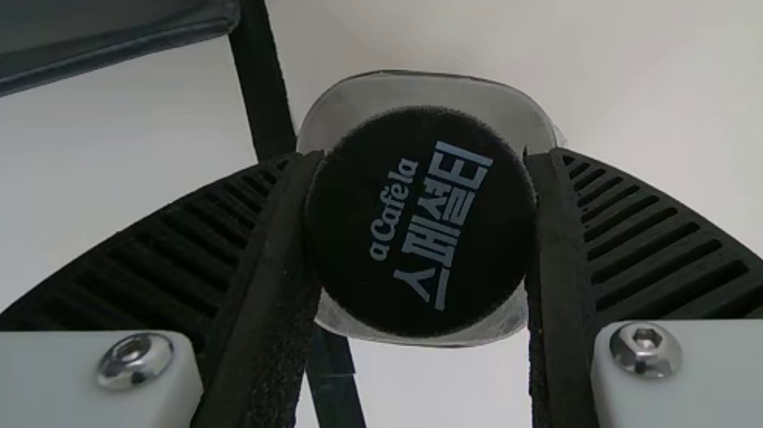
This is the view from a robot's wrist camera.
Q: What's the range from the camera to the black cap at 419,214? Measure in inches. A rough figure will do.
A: 4
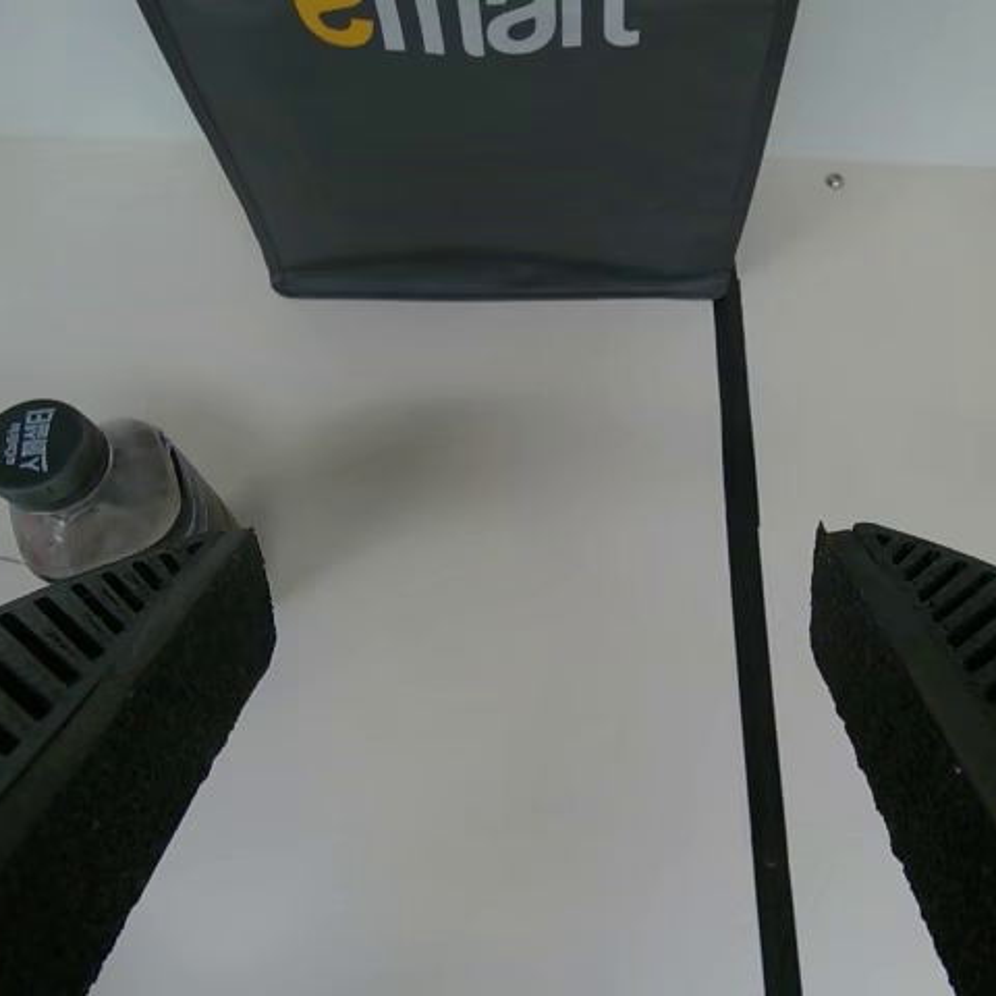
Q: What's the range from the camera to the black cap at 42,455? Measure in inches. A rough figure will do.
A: 11
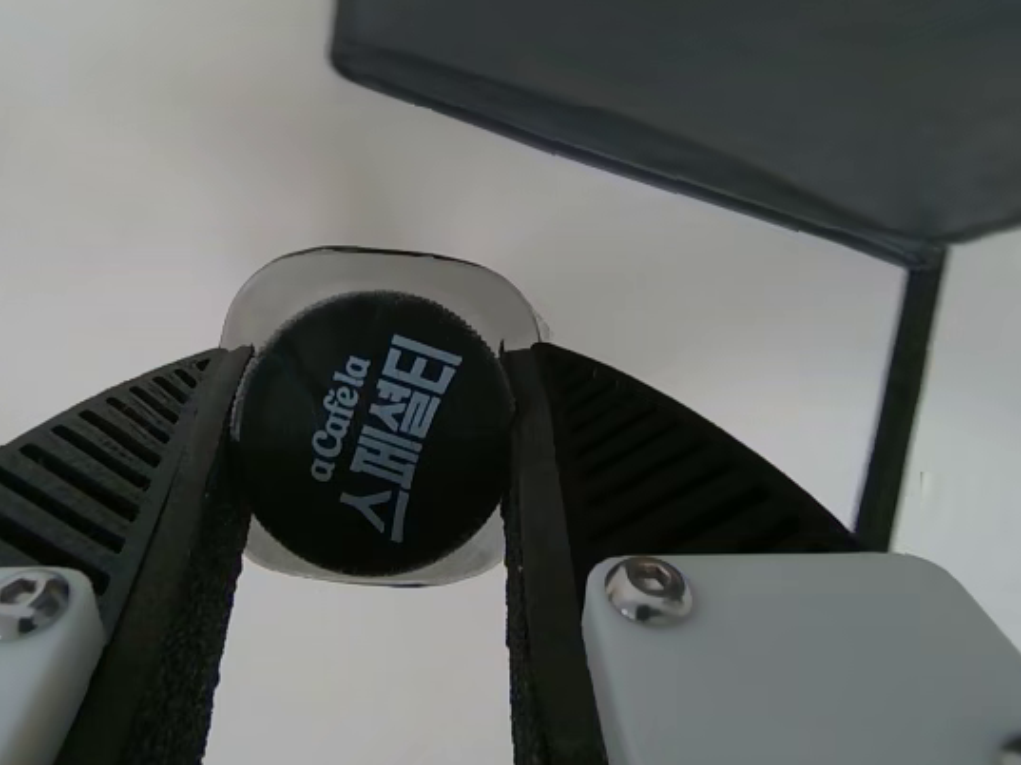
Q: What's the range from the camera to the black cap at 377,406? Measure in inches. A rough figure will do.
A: 4
